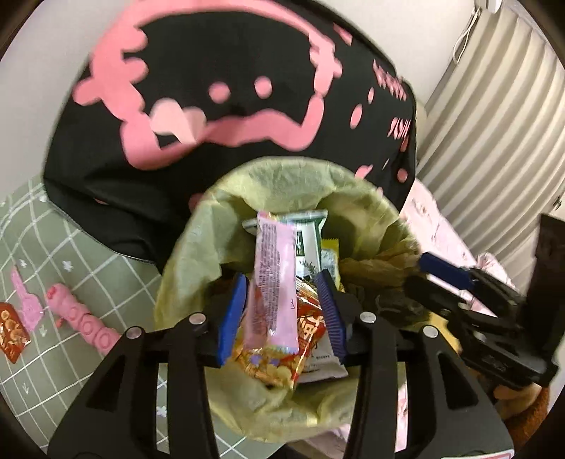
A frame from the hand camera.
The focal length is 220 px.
Relative to the camera, is the long pink wrapper seen at column 275, row 275 nearer than the yellow-green bag seen at column 283, row 173? Yes or no?
=> yes
So how far away from us is the red snack packet seen at column 307, row 328 in this picture? Round it. Answer in a sentence.
=> The camera is 15 cm from the red snack packet seen at column 307, row 328.
Give the range difference of the spot at column 445, row 249 relative to the green packet seen at column 311, row 233. Round it. Tell me briefly.
=> Close to 76 cm.
